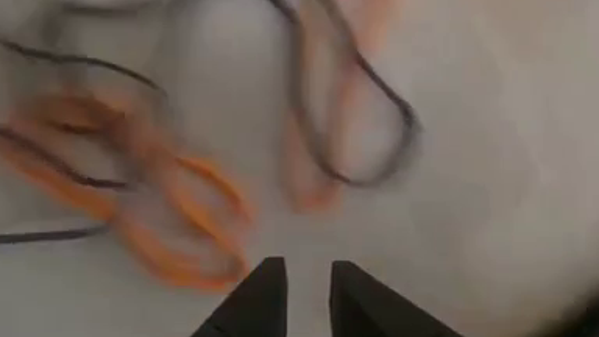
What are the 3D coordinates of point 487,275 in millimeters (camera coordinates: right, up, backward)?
(72, -42, -199)

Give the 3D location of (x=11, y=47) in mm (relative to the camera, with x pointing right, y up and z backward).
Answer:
(-75, 32, -129)

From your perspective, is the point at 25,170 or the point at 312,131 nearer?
the point at 25,170

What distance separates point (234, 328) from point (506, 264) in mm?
158

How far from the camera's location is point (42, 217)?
14.4 cm

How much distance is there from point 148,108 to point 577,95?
14.6 cm

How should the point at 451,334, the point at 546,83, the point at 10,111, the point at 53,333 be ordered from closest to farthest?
1. the point at 451,334
2. the point at 10,111
3. the point at 53,333
4. the point at 546,83

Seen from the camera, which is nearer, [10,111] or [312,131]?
[10,111]

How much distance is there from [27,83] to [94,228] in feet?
0.150

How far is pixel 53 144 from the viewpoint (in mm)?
138

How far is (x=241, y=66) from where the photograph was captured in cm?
14.7

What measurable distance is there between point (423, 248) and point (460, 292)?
0.092 ft

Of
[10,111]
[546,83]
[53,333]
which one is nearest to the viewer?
[10,111]

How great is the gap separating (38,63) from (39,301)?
7.4 centimetres

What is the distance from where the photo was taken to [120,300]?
6.27 inches

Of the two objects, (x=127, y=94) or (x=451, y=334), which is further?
(x=127, y=94)

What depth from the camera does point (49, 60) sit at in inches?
5.20

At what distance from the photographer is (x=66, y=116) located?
13.7cm

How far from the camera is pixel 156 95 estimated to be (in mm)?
143

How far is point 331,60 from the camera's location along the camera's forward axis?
154mm

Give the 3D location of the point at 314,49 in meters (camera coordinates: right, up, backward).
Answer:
(0.004, 0.035, -0.152)

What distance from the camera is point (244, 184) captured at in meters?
0.159

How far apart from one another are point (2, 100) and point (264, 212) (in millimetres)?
83
